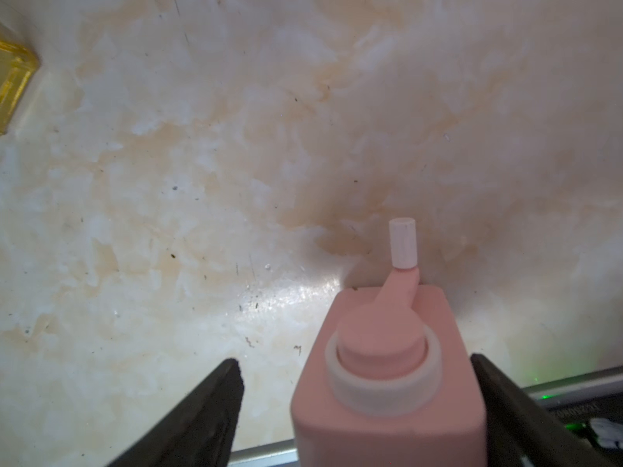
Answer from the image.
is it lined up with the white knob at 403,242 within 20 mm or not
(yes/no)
no
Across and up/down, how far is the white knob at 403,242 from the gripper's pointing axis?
Go 0.9 in right and 1.2 in up.
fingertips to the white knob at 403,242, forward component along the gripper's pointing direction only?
About 1.7 in along the axis.
